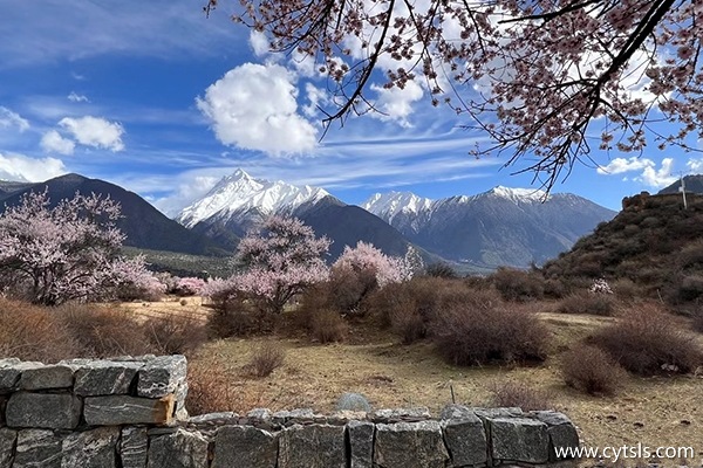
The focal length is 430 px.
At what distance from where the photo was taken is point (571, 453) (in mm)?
3260

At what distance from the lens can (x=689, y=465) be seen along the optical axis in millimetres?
4266

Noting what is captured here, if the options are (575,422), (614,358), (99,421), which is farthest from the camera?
(614,358)

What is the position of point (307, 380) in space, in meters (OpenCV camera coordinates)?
(-0.78, 2.63, 7.71)

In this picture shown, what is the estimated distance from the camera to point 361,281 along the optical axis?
16062mm

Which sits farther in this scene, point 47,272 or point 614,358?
point 47,272

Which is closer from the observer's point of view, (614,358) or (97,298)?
(614,358)

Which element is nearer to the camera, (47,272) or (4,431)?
(4,431)

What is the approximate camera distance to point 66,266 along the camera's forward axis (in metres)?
12.4

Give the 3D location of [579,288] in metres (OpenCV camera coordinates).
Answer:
(9.57, 2.29, 18.11)

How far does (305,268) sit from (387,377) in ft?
29.8

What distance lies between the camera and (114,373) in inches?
139

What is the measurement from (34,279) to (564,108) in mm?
13417

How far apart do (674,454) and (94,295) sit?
535 inches

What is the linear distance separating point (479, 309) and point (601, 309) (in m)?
6.02

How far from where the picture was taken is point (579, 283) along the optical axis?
63.2ft

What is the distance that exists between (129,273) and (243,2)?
11.4m

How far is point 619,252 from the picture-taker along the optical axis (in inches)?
919

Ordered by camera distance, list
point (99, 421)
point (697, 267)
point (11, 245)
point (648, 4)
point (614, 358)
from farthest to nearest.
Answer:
point (697, 267) > point (11, 245) > point (614, 358) > point (99, 421) > point (648, 4)

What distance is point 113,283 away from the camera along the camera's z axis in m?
13.4

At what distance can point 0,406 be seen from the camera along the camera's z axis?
362cm

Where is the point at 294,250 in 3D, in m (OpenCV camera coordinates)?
(-2.37, 0.71, 17.97)

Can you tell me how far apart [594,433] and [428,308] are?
7.13 meters
